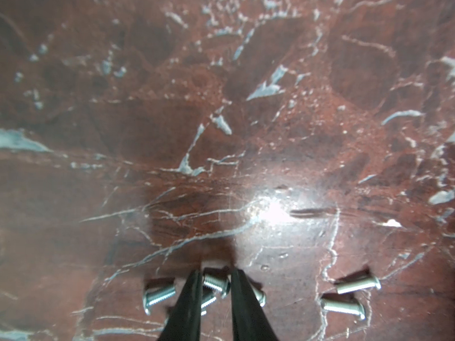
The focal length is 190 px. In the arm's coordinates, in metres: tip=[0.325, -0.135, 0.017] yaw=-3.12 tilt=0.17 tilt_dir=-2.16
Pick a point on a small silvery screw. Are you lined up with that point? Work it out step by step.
Small silvery screw: pixel (370, 282)
Going straight down, the gripper lands at: (215, 272)
Error right in the image: about 0.090 m
Error up in the image: about -0.015 m
Image right, in the arm's axes = (cos(yaw), sin(yaw)) = (cos(-3.12), sin(-3.12)) = (-1.000, -0.022)
Image up, in the arm's axes = (-sin(yaw), cos(yaw)) = (0.022, -1.000)
Move = error right * image right + error up * image up = 0.090 * (-1.000, -0.022) + (-0.015) * (0.022, -1.000) = (-0.090, 0.013) m
Goal = tip + move = (0.325, -0.135) + (-0.090, 0.013) = (0.235, -0.122) m
Distance to move = sqrt((-0.090)^2 + 0.013^2) = 0.091 m
Lined up (within 0.02 m)? 0.091 >= 0.02, so no
